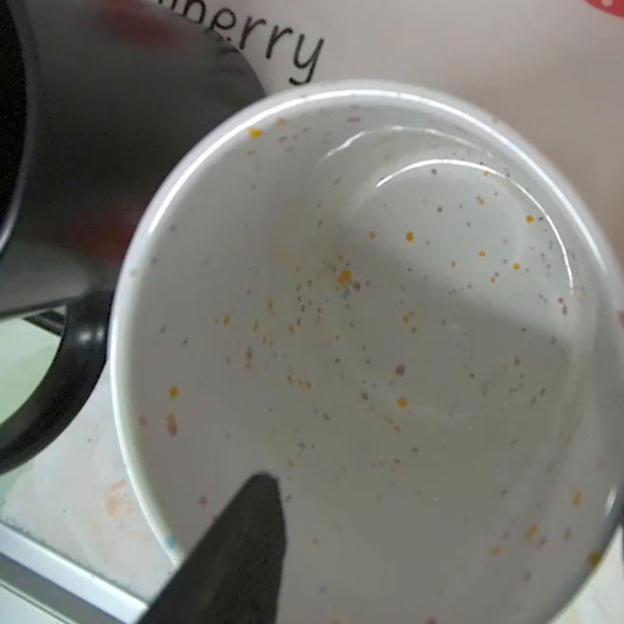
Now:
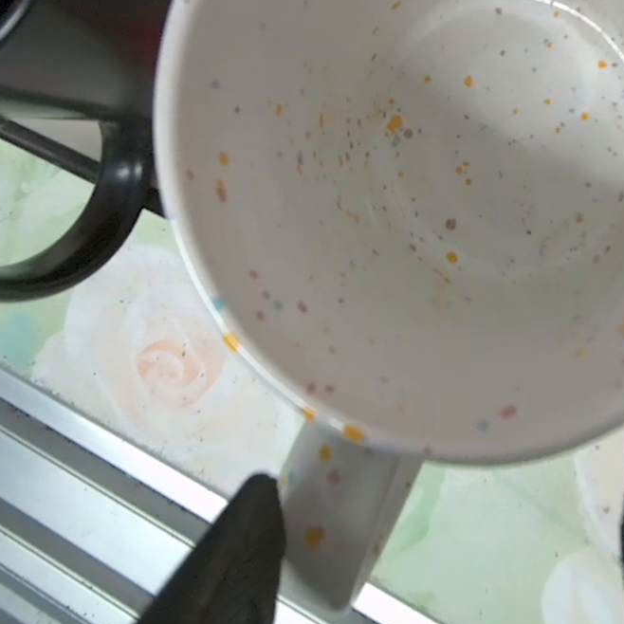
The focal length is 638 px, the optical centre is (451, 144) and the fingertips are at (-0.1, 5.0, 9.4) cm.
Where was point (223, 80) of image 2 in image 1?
[170, 324]
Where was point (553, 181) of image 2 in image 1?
[491, 327]
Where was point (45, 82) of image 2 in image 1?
[13, 298]
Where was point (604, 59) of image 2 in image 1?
[531, 213]
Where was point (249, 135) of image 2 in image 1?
[198, 358]
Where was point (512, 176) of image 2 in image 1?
[454, 324]
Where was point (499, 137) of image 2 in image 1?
[440, 287]
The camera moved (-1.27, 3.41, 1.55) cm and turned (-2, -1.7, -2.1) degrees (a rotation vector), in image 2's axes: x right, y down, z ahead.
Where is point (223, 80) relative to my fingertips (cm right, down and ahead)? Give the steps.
Same point in image 1: (170, 324)
Lens distortion: small, but non-square pixels can throw off triangulation
Estimated depth ≈ 10.1 cm
Right of the camera = (x − centre x) × depth / focal length = (223 − 451) × 10.1 / 638 = -3.6 cm
Down from the camera = (y − centre y) × depth / focal length = (80 − 144) × 10.1 / 638 = -1.0 cm
Offset = (right, down, depth) − fingertips = (-3.6, -1.0, 10.1) − (-0.1, 5.0, 9.4) = (-3.5, -6.0, 0.7) cm
Is that point where the fingertips would close? no
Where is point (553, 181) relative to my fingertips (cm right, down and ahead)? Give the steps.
Same point in image 1: (491, 327)
Lens distortion: small, but non-square pixels can throw off triangulation
Estimated depth ≈ 15.6 cm
Right of the camera = (x − centre x) × depth / focal length = (553 − 451) × 15.6 / 638 = 2.5 cm
Down from the camera = (y − centre y) × depth / focal length = (181 − 144) × 15.6 / 638 = 0.9 cm
Offset = (right, down, depth) − fingertips = (2.5, 0.9, 15.6) − (-0.1, 5.0, 9.4) = (2.6, -4.1, 6.2) cm
Is that point where the fingertips would close? no
